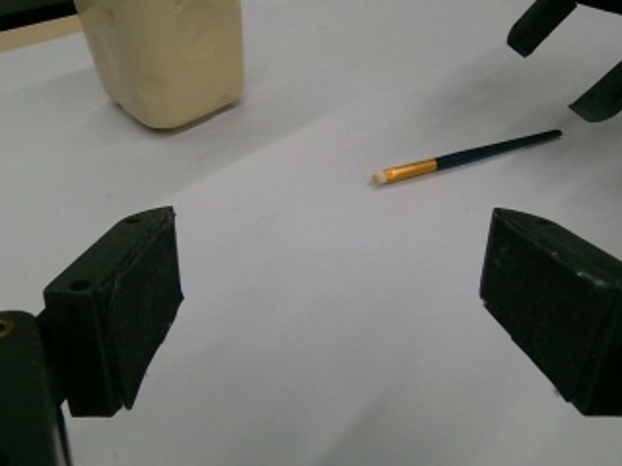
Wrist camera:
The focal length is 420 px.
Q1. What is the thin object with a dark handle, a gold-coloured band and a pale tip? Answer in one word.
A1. Brush

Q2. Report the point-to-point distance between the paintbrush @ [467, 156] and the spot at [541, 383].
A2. about 5.8 inches

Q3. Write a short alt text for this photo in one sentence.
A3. Two black gripper jaws frame a pale surface with a small brush and a cream container on it.

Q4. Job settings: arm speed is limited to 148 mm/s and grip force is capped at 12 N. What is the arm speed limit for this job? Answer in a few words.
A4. 148 mm/s

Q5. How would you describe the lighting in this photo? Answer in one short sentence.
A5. The lighting is dim and fairly even, with soft shadows on the surface.

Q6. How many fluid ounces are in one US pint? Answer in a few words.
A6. 16 US fluid ounces

